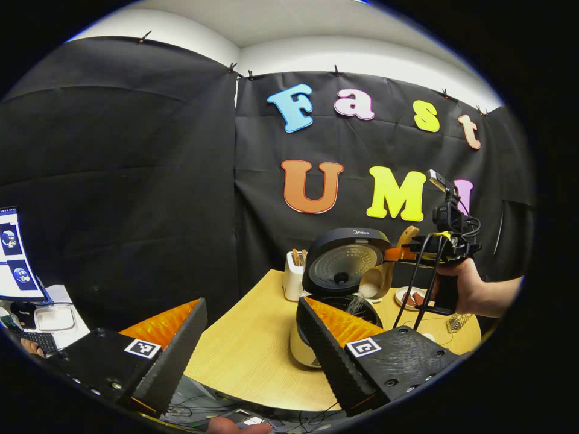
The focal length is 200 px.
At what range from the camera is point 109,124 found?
357 millimetres

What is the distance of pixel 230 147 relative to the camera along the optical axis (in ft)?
3.009

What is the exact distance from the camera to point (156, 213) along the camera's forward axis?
2.002 feet

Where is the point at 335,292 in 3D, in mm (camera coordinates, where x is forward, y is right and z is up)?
(491, 134, -236)

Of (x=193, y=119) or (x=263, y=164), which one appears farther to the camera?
(x=263, y=164)

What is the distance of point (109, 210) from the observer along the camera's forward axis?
436mm

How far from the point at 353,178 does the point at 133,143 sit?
98.8cm

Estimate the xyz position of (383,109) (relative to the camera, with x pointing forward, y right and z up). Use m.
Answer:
(0.802, 0.546, 0.652)

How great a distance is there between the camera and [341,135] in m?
0.903

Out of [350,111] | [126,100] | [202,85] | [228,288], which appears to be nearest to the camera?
[126,100]

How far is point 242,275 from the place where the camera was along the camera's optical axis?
1063 mm

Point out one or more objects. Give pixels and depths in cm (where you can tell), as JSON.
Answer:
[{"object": "wooden table", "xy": [245, 349], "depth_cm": 39.4}, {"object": "rice cooker", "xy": [304, 348], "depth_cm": 32.9}, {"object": "white chopstick holder", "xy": [294, 278], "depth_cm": 66.4}, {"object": "monitor", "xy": [1, 253]}, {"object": "wooden spoon", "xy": [382, 278]}]

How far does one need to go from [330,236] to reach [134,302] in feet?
2.595

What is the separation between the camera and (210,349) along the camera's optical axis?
36.6 cm

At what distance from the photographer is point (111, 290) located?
43.5 centimetres

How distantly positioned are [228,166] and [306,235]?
22.34 inches

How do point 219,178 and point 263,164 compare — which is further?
point 263,164

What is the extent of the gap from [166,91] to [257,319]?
106.6 centimetres
